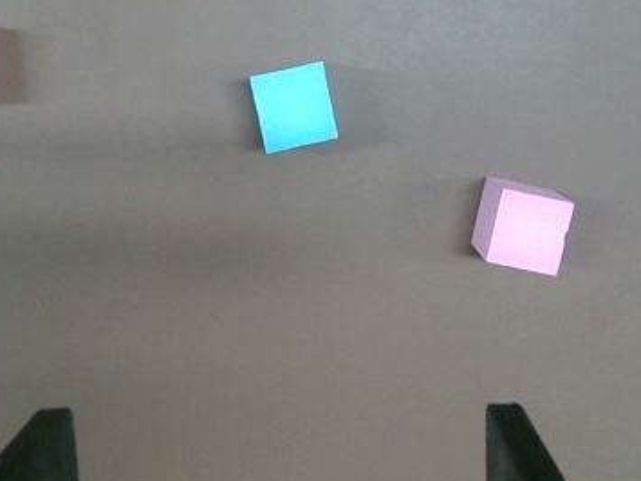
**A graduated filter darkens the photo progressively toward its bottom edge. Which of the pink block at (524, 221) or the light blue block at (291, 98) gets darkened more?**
the pink block

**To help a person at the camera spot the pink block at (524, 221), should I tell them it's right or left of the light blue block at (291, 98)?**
right

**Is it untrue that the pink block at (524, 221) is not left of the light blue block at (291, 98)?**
no

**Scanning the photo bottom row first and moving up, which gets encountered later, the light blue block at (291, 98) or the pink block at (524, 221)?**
the light blue block

